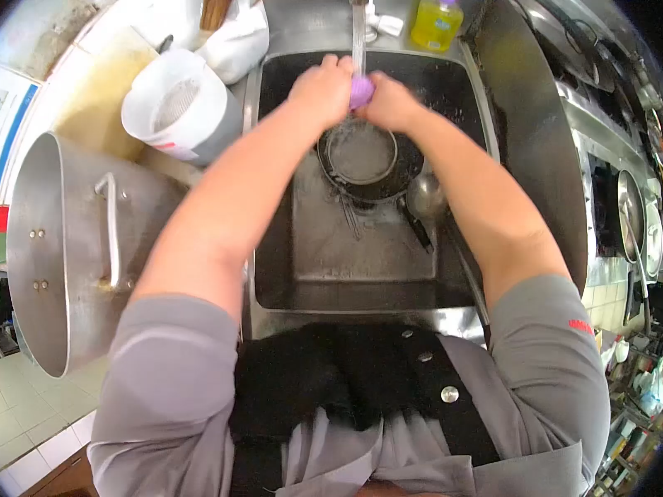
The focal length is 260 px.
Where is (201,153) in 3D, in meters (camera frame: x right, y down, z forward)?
(-0.200, -0.149, 0.340)

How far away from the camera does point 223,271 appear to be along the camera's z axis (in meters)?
0.200

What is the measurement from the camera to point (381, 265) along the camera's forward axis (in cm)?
70.1

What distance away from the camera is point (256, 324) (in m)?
0.415

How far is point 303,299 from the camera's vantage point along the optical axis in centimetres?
69.0

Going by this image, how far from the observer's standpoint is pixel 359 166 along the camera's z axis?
603 millimetres

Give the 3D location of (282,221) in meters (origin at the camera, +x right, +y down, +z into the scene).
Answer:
(-0.135, -0.075, 0.692)

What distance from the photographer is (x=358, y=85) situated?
32.7 cm

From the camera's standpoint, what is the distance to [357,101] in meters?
0.339

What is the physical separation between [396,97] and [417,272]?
0.504 m

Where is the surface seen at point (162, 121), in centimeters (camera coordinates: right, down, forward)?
(-26.3, -20.5, 30.0)

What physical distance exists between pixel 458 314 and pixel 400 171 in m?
0.377

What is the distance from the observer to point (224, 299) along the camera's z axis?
0.196 metres

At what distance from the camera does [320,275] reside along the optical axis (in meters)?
0.695
